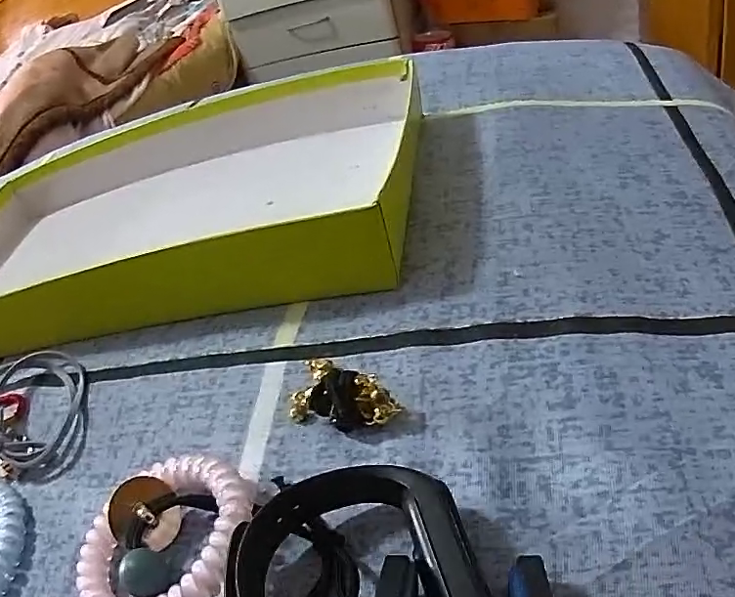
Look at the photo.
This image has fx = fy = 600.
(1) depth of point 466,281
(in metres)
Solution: 0.191 metres from the camera.
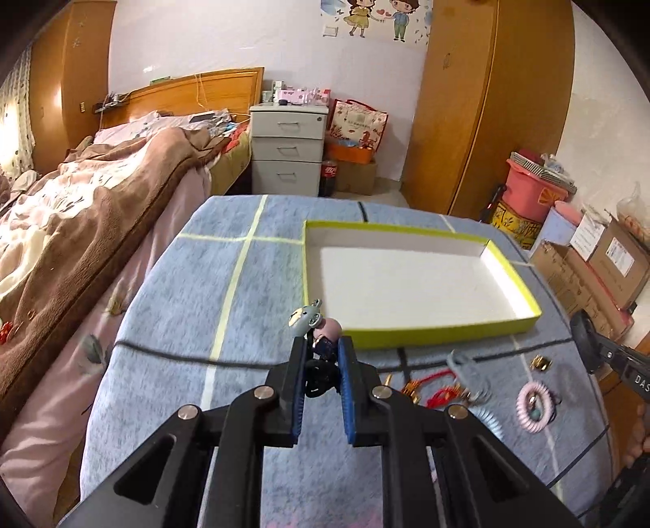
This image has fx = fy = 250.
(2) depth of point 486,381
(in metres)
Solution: 0.178 metres from the camera.
